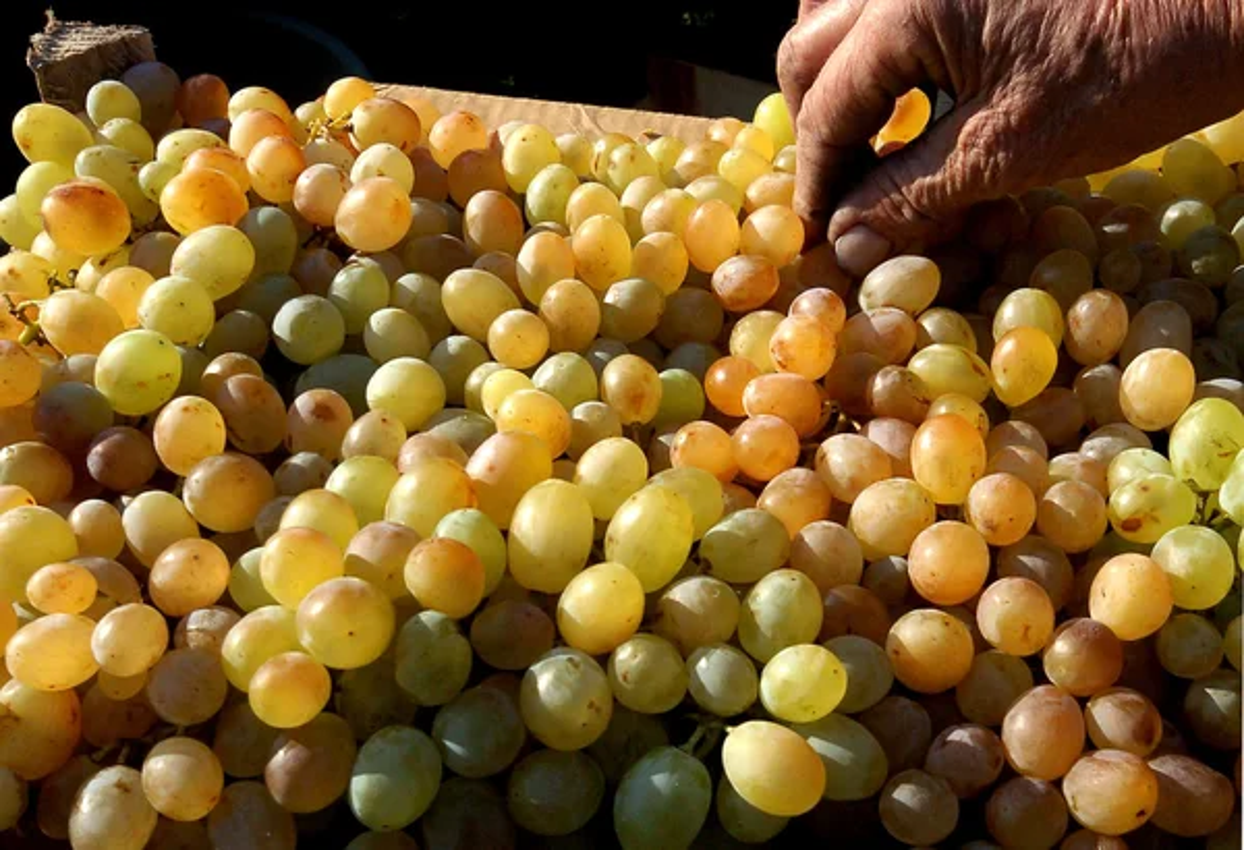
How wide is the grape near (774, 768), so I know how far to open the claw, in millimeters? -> 16
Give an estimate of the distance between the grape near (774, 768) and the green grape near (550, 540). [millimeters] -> 67
